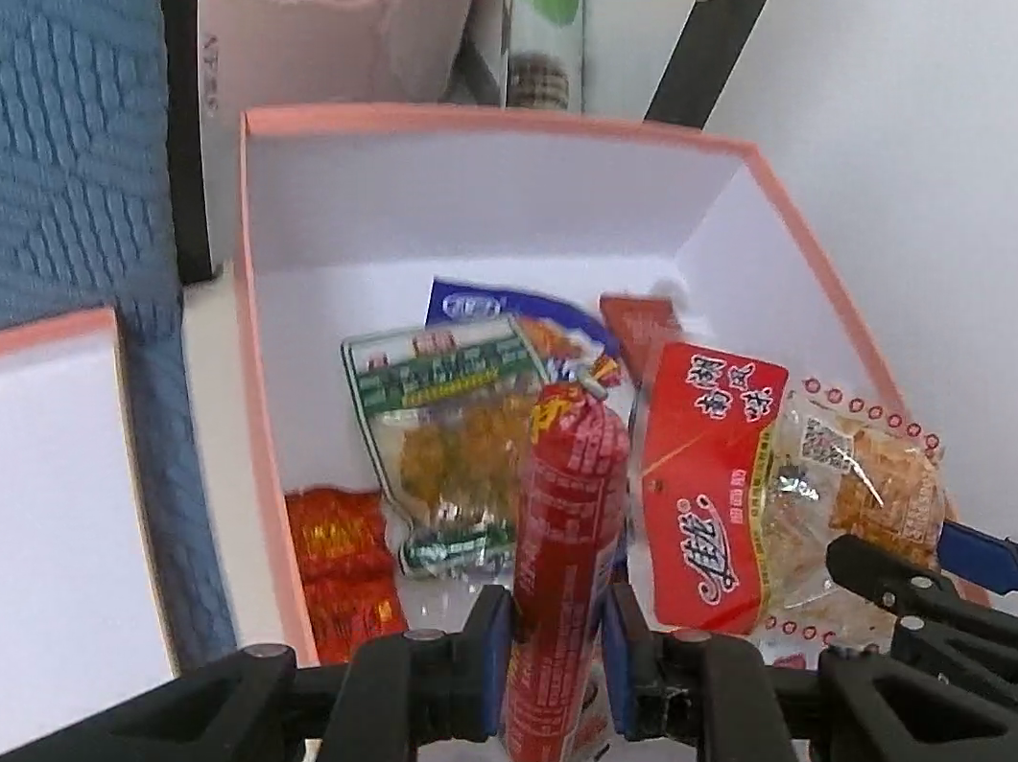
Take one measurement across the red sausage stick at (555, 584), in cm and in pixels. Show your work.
True size ≈ 1.7 cm
Edge pixels: (514, 581), (606, 589)
Apparent size = √((606 - 514)² + (589 - 581)²) = 92 px
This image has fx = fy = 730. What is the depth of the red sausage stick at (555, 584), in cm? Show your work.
Distance from the camera = focal length · true size / apparent size = 730 · 1.7 / 92 = 13.5 cm
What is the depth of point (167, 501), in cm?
33.3
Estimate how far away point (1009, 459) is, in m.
0.453
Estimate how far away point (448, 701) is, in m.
0.098
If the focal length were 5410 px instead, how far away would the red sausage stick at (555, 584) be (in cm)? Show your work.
Distance from the camera = focal length · true size / apparent size = 5410 · 1.7 / 92 = 100.0 cm
